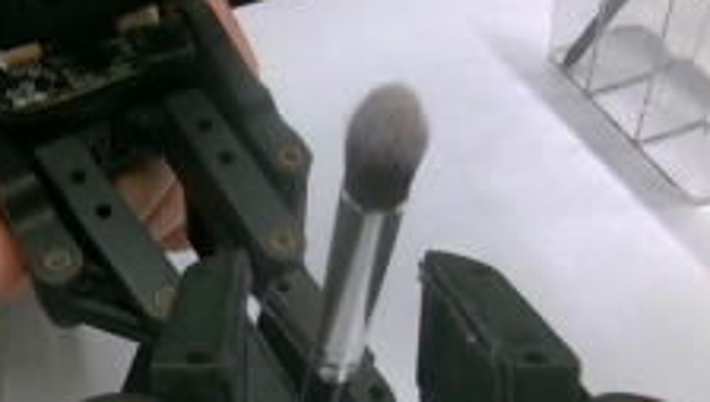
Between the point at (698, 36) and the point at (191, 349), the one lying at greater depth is the point at (698, 36).
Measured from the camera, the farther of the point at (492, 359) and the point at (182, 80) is the point at (182, 80).
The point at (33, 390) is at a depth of 274mm.
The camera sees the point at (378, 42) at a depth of 427mm.
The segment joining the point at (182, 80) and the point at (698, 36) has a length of 202mm.
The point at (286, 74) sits 417mm from the camera.
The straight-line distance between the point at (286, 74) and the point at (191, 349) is 359mm.
